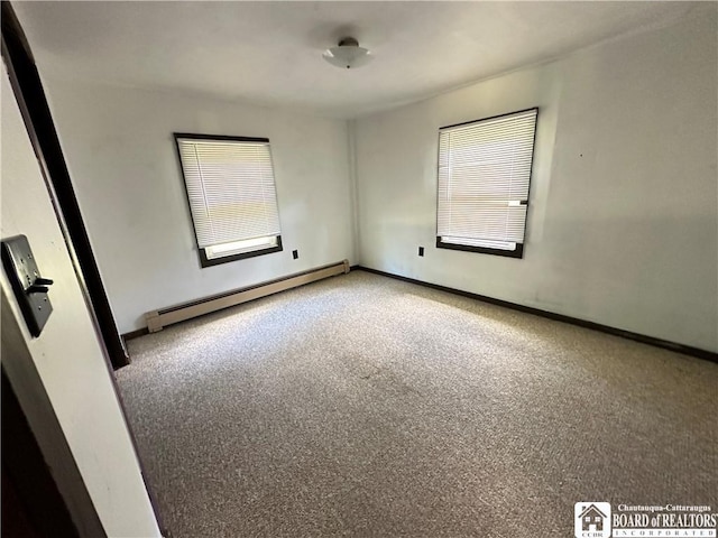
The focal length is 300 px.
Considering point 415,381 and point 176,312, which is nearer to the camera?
point 415,381

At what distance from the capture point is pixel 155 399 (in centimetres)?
195

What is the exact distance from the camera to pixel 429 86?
2.86 m

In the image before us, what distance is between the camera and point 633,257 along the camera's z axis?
224 centimetres

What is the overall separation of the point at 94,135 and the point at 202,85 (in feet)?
3.08

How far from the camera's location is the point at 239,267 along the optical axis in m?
3.46

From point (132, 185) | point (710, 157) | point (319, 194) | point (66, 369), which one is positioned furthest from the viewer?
point (319, 194)

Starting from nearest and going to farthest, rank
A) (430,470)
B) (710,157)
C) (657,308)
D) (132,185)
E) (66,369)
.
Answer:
(66,369), (430,470), (710,157), (657,308), (132,185)

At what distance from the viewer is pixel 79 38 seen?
173 centimetres

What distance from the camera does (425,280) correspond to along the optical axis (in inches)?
149

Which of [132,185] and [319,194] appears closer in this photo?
[132,185]

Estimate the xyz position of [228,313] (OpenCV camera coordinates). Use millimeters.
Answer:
(-1416, 480, 3270)

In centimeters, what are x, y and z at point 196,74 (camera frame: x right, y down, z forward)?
(-125, -150, 232)

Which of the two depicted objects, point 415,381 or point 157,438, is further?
point 415,381

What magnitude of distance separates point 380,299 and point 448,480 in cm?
219

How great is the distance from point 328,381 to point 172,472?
0.95 m

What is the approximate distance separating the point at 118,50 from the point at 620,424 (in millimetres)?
3642

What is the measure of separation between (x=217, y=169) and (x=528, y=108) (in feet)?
9.64

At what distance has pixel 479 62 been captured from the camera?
7.63 ft

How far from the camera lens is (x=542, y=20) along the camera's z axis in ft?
5.80

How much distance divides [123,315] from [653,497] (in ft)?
12.3

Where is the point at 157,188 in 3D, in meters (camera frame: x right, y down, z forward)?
(-1.85, -0.74, 2.78)

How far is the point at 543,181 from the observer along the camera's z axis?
2.56m
